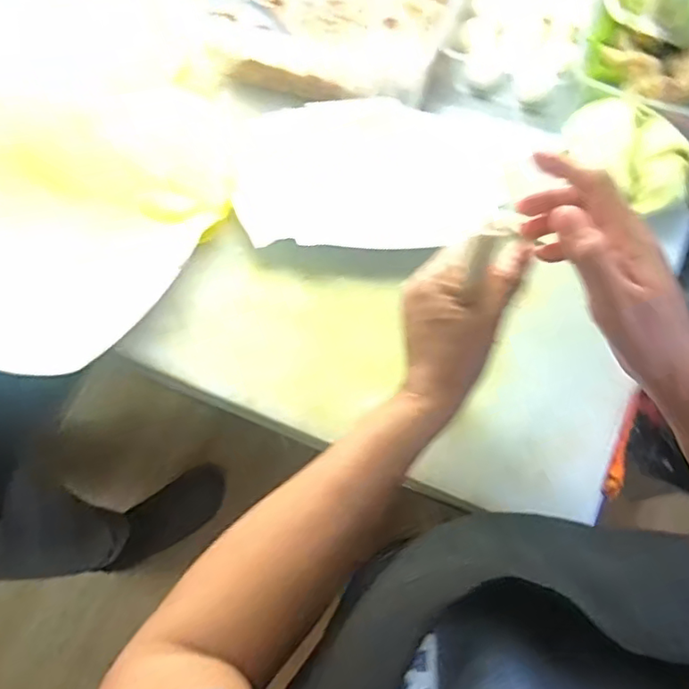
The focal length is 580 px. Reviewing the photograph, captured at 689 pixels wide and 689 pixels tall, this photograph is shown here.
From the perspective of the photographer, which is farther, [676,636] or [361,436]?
[361,436]

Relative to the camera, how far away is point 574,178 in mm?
308

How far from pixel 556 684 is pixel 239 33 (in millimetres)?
659

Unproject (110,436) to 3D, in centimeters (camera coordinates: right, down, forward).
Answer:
(-45.1, 18.9, 129.4)

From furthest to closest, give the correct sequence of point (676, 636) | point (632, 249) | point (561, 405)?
point (561, 405)
point (632, 249)
point (676, 636)

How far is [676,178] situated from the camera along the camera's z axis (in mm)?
499

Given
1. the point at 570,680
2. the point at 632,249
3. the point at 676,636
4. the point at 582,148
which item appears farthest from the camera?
the point at 582,148

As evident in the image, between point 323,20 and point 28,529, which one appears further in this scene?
point 28,529

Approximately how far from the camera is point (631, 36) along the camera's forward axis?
1.845 ft

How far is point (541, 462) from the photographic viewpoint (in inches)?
18.82

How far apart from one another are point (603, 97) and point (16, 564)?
1089mm

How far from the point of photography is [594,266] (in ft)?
0.95

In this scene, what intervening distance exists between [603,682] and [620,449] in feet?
1.07

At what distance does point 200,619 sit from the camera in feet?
1.05

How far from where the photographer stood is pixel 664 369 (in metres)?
0.29

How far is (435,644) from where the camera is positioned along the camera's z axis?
20.0 cm

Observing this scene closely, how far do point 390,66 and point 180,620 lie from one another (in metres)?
0.53

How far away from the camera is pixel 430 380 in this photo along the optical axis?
1.258 ft

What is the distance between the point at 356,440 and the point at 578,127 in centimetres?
40.2

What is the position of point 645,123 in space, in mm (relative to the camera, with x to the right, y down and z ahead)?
(290, -213, 514)

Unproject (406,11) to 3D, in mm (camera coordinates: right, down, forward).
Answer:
(70, -341, 604)

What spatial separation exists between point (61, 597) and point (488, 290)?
1.37 meters

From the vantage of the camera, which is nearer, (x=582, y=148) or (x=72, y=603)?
(x=582, y=148)
